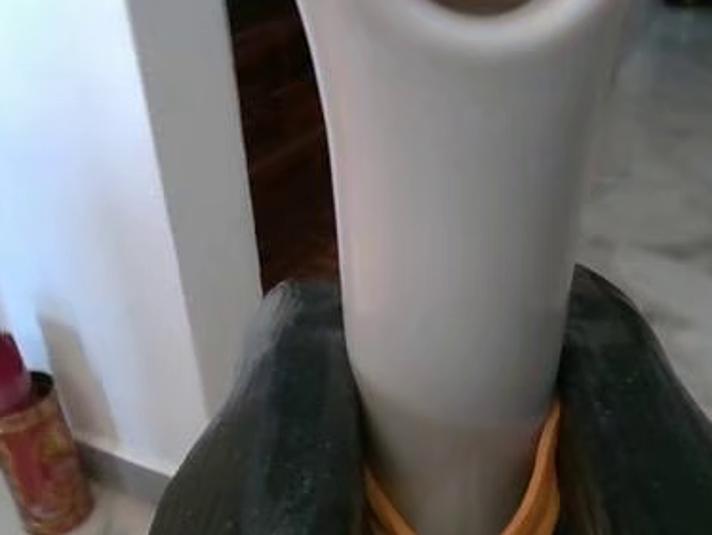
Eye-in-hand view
### Find the depth of the broom handle located at x=461, y=189.
58 mm

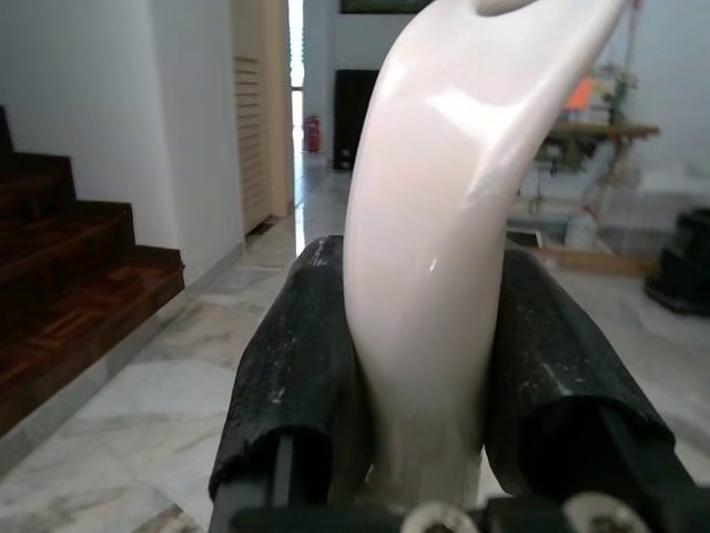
### Find the depth of the surface at x=455, y=363.
58 mm

